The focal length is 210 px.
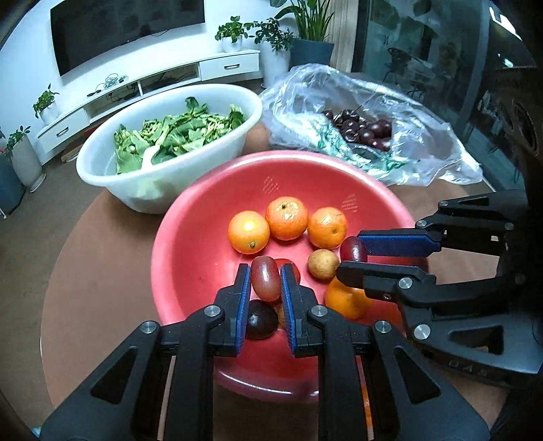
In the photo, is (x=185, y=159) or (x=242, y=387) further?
(x=185, y=159)

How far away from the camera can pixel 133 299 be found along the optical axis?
6.84 inches

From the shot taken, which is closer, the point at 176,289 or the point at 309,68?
the point at 176,289

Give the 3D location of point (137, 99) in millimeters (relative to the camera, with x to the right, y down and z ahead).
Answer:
(-1118, -1035, 1372)

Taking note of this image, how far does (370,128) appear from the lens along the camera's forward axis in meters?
0.30

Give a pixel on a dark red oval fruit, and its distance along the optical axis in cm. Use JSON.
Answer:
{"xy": [265, 278], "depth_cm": 13.5}

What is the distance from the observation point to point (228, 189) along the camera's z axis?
7.82 inches

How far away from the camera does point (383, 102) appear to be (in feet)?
0.93

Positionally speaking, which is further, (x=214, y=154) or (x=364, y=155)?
(x=364, y=155)

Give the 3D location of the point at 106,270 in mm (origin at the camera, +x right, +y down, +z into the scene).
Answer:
(-189, 62, 191)

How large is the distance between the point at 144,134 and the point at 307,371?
340 millimetres

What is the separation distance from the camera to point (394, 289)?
91mm

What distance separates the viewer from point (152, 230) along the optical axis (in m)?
0.23

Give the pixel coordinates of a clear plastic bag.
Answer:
(431, 159)

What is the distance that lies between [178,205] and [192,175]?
3.8cm

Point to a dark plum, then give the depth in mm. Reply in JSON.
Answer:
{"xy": [260, 320], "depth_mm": 145}

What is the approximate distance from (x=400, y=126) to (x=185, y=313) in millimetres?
357

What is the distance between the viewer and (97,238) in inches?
8.57

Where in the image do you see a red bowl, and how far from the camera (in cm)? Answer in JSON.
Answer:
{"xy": [190, 217], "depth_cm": 16.9}

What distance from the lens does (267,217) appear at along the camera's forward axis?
0.20 m

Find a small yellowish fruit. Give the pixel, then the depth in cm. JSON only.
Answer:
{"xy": [322, 264], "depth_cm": 17.4}

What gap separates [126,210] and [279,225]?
0.21 meters

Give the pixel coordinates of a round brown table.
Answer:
(85,258)
